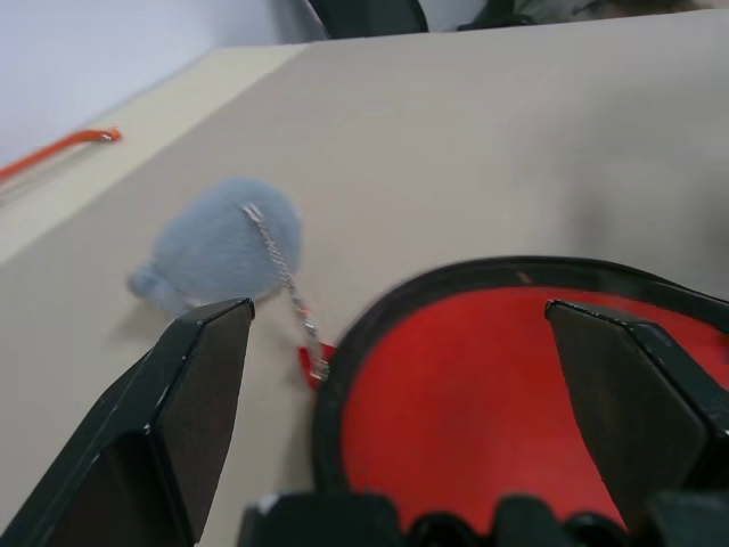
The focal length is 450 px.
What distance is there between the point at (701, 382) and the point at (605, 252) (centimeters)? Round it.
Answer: Close to 20 cm.
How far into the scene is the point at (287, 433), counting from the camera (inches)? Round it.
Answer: Maybe 8 in.
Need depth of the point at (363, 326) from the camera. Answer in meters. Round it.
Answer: Roughly 0.21 m.
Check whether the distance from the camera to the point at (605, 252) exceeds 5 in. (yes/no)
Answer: yes
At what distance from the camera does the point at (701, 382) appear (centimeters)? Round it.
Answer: It's roughly 7 cm from the lens.
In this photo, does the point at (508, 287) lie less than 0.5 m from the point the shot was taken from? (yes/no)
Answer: yes
